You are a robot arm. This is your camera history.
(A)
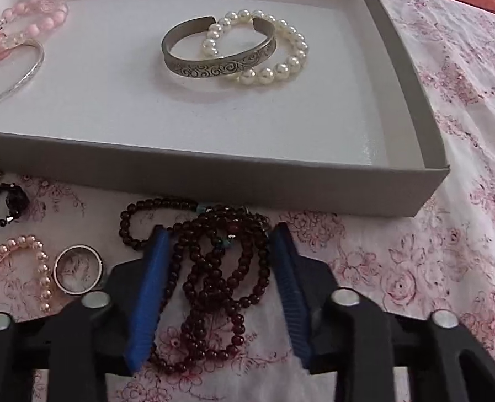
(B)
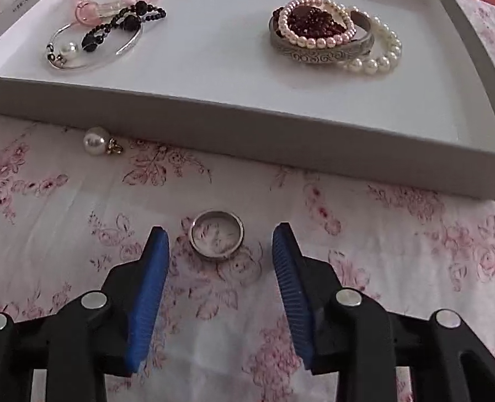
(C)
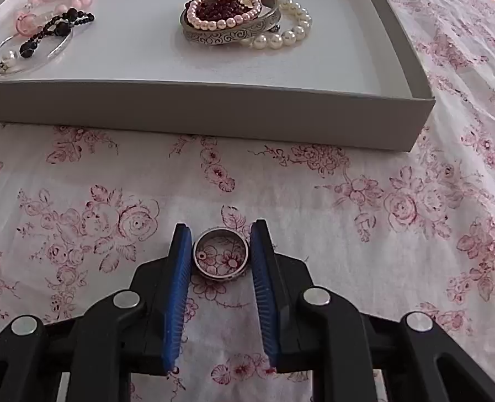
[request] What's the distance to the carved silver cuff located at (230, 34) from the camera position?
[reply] 0.179 m.
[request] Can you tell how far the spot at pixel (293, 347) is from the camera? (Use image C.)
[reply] Roughly 0.071 m.
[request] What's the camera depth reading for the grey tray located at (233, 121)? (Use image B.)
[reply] Approximately 0.126 m.
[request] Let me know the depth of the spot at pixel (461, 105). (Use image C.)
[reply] That's 0.174 m.
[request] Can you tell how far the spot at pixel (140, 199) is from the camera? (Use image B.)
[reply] I'd estimate 0.139 m.
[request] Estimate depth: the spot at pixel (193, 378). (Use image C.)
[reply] 0.104 m or so.
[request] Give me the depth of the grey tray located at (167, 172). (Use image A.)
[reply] 0.118 m or so.
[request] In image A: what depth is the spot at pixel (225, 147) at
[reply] The spot at pixel (225, 147) sits about 0.153 m away.
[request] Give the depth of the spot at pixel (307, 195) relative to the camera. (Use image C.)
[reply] It's roughly 0.142 m from the lens.
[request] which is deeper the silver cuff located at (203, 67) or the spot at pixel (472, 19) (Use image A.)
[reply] The more distant is the spot at pixel (472, 19).
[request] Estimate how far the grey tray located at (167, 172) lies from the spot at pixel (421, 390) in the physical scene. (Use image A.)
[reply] They're about 0.103 m apart.
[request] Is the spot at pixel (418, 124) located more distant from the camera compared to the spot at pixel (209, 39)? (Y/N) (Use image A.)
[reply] N
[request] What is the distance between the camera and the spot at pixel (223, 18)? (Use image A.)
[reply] It's 0.194 m away.
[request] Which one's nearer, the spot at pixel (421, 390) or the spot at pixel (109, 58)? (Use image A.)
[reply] The spot at pixel (421, 390) is closest.
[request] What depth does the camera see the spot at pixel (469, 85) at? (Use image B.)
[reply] Its depth is about 0.168 m.
